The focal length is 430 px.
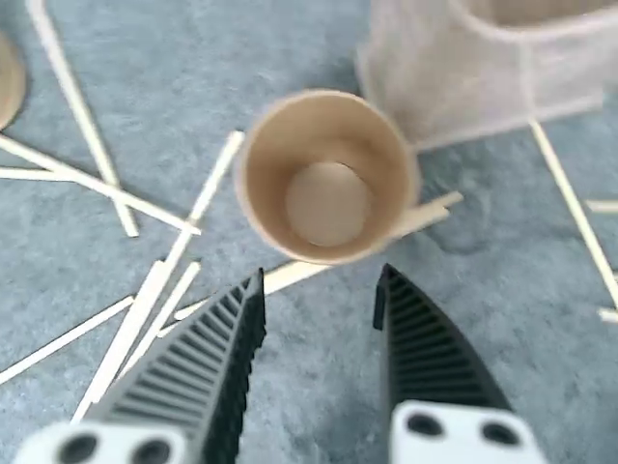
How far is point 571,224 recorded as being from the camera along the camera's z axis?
0.869 feet

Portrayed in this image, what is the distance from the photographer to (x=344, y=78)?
10.63 inches

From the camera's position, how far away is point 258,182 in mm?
216

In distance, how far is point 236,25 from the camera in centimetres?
27.2

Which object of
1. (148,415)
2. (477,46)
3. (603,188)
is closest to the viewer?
(148,415)

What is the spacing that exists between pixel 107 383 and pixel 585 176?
0.320 m

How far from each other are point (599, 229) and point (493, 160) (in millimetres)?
76

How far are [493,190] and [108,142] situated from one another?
0.240 metres

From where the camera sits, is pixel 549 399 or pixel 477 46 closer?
pixel 477 46

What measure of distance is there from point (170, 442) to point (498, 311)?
0.239 metres

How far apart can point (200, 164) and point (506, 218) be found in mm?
191

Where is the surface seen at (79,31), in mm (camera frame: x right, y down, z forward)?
(-143, -127, 275)

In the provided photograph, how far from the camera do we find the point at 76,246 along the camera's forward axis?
277mm

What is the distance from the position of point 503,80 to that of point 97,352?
269 mm

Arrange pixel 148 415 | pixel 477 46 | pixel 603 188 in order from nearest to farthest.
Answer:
1. pixel 148 415
2. pixel 477 46
3. pixel 603 188

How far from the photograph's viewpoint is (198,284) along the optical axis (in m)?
0.273

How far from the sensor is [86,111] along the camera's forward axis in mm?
274

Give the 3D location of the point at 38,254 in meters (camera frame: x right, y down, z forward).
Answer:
(-0.171, 0.013, 0.277)

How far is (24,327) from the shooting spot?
27.7cm

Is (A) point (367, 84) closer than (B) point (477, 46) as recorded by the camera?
No

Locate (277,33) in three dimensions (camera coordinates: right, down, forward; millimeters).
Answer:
(-18, -124, 271)

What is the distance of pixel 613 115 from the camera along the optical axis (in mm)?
264

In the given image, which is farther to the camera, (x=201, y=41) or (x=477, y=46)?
(x=201, y=41)
